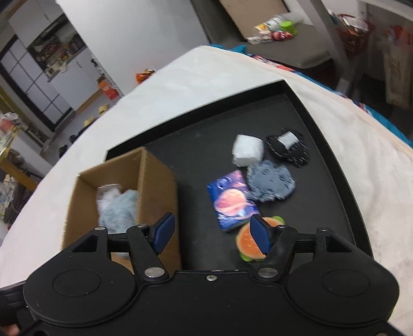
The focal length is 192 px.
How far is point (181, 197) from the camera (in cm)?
29.2
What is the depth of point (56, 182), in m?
0.508
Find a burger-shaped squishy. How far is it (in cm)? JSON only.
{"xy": [248, 244], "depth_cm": 19.7}
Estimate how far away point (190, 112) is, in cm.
34.2
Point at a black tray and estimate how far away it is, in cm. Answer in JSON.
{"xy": [195, 144], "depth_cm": 33.4}
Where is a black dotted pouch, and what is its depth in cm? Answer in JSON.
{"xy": [288, 148], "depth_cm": 25.0}
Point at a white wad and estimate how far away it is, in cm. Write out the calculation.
Location: (248, 151)
Endpoints: (231, 149), (263, 154)
Size in the image = sqrt((263 - 231)**2 + (154 - 149)**2) = 32 px
Actual size ~ 4.6 cm
Depth = focal length * actual size / size in the image = 192 * 4.6 / 32 = 27.6 cm
